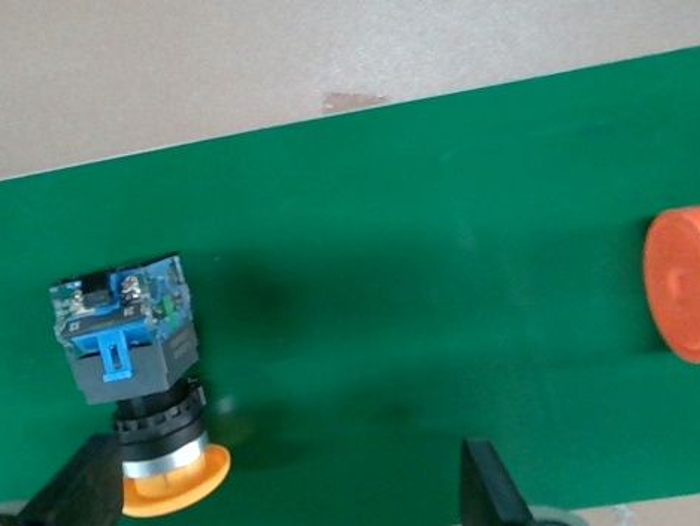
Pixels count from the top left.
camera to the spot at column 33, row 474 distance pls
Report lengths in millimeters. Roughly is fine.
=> 209
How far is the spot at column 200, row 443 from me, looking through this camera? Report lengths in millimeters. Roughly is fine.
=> 181
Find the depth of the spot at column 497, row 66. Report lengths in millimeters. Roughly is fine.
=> 248
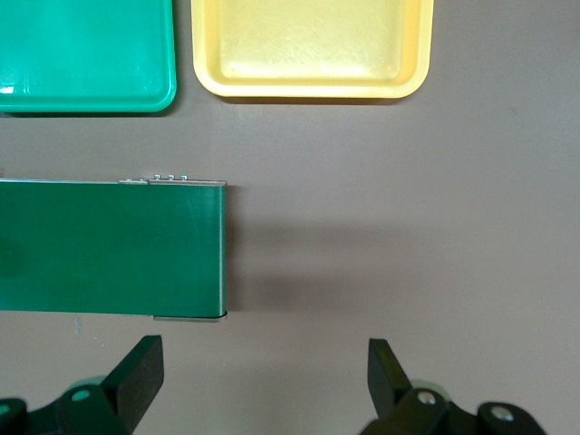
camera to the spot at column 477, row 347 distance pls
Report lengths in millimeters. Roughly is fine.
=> 478
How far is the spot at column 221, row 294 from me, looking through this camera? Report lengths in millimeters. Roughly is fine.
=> 401
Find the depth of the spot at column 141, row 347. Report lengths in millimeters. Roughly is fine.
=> 136
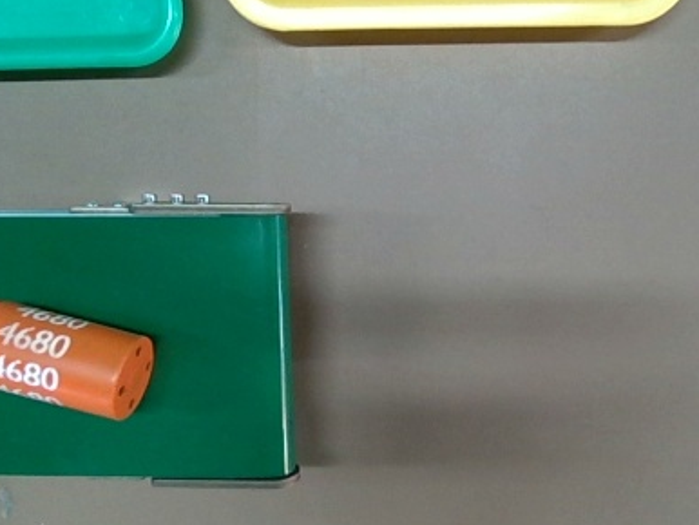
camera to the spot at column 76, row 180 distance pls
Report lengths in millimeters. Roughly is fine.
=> 464
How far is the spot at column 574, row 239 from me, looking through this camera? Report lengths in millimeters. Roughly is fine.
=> 425
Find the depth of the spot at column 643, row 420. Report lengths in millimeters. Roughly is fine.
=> 434
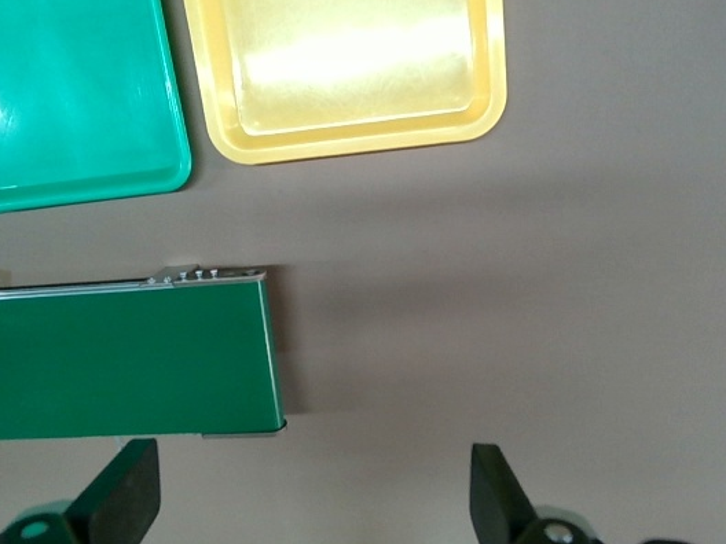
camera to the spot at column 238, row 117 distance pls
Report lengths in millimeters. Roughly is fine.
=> 493
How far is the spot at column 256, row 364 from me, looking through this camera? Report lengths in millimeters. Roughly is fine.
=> 494
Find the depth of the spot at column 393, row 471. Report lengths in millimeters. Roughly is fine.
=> 593
